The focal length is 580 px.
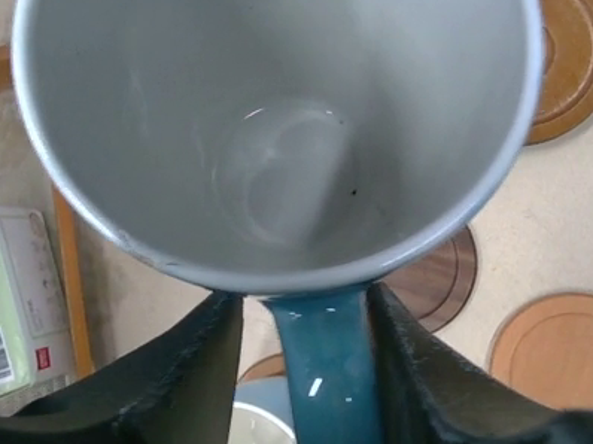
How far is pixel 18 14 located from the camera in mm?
85

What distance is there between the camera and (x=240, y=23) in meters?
0.134

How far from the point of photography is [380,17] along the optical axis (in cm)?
12.8

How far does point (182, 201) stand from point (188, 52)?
33 millimetres

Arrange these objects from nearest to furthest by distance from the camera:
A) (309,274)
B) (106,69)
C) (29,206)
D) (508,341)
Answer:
(309,274) < (106,69) < (508,341) < (29,206)

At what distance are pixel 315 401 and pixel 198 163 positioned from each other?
7.2 cm

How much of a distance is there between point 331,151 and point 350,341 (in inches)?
3.15

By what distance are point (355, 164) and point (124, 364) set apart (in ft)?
0.295

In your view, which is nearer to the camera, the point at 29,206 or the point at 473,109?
the point at 473,109

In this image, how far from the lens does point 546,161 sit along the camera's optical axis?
323 millimetres

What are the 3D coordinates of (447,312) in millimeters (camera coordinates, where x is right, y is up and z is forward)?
(87, -52, 330)

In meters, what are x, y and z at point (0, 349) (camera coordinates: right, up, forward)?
(-0.172, -0.074, 0.352)

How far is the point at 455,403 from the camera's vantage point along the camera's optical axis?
74mm

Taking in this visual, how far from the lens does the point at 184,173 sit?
0.135 m

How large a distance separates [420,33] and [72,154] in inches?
2.94

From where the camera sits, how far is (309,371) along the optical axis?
0.093 m

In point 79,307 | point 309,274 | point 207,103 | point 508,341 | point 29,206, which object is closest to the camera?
point 309,274

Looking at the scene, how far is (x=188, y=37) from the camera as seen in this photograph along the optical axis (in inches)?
4.98

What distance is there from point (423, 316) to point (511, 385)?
2.39 inches

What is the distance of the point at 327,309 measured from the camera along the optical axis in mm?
93

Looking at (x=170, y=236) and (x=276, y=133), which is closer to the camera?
(x=170, y=236)

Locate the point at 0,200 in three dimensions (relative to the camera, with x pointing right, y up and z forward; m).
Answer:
(-0.212, 0.016, 0.428)

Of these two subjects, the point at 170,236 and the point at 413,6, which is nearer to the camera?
the point at 170,236
